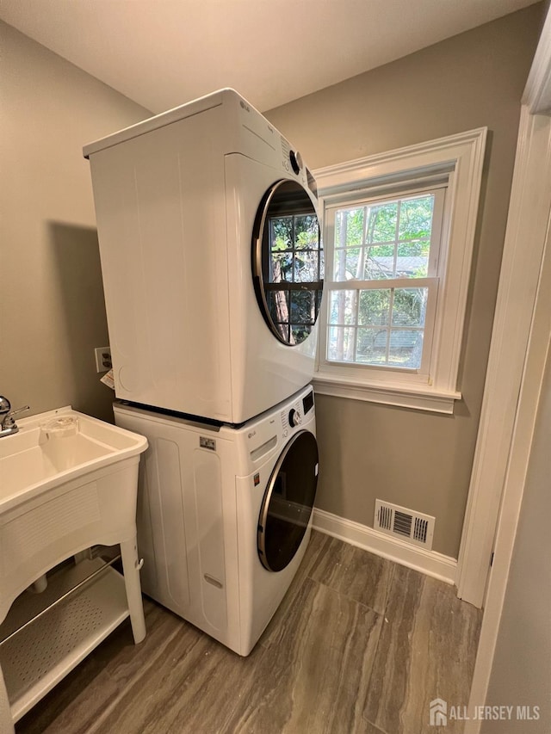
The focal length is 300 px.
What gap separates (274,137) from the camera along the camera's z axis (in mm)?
954

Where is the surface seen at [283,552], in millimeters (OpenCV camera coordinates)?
(33, 761, 1218)

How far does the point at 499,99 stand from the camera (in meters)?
1.13

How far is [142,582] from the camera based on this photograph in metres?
1.39

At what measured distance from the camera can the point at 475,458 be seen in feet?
4.35

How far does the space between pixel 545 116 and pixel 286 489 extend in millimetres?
1669

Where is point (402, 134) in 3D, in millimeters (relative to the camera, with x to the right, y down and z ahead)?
(565, -1035, 1324)

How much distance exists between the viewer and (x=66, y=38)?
116 cm

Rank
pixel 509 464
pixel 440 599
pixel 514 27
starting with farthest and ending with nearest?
pixel 440 599 → pixel 514 27 → pixel 509 464

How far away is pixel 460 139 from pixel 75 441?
196 cm

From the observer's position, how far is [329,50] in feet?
4.10

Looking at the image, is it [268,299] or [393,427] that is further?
[393,427]

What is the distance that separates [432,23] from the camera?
1.13 m

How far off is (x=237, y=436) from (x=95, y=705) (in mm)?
1073

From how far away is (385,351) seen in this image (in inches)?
62.6

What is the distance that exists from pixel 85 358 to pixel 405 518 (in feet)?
5.98

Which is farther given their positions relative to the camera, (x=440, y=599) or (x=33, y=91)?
(x=440, y=599)

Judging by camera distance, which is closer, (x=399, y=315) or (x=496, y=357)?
(x=496, y=357)

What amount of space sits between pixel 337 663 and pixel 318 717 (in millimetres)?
188

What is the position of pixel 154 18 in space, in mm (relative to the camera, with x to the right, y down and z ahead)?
(-442, -1275, 1088)

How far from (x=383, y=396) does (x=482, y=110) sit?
4.07 ft

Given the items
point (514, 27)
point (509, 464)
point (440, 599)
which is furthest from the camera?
point (440, 599)

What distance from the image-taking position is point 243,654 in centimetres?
113
